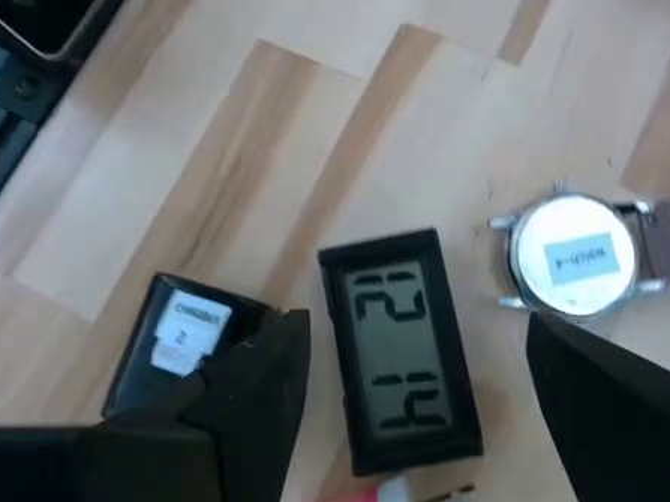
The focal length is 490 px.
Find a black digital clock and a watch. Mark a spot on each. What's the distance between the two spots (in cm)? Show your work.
Black digital clock: pixel (396, 372), depth ≈ 13.3 cm
Watch: pixel (576, 261), depth ≈ 13.8 cm
Gap across the image ≈ 5.9 cm
Depth gap = 13.8 − 13.3 = 0.5 cm
Distance = √(gap across the image² + depth gap²) = √(5.9² + 0.5²) = 5.9 cm
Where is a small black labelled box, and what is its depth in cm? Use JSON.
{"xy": [186, 340], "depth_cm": 11.8}
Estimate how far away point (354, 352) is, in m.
0.135
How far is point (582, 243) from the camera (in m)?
0.138
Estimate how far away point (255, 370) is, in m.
0.075
